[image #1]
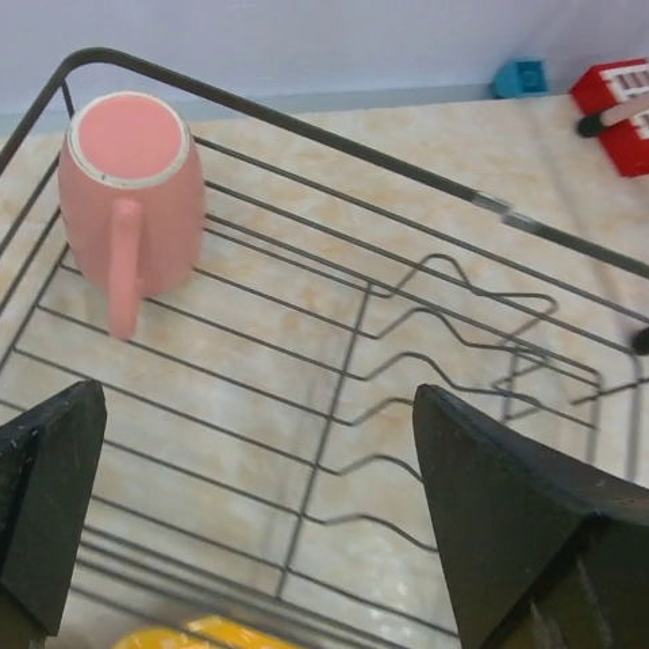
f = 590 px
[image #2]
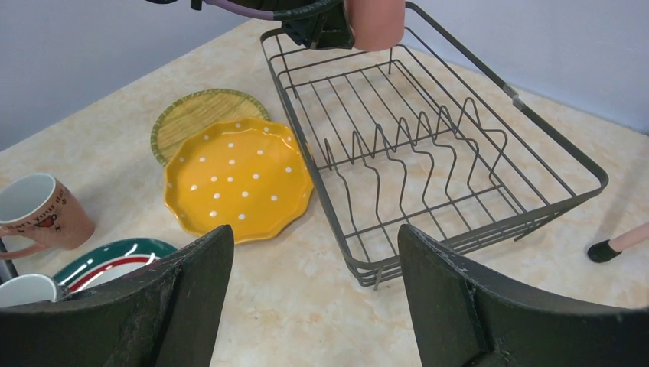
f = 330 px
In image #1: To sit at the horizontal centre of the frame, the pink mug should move right.
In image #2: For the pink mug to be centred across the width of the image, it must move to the right.
